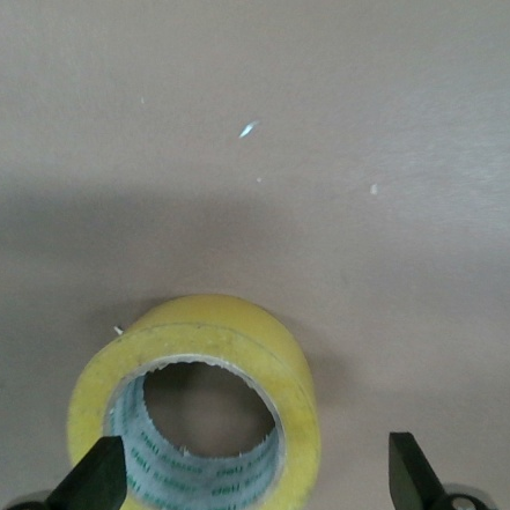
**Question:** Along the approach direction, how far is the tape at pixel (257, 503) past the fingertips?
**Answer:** 17 mm

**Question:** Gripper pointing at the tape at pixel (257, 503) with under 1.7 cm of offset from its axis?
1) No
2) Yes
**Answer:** 1)

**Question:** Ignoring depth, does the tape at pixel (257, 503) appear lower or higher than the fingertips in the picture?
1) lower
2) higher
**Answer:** 1)

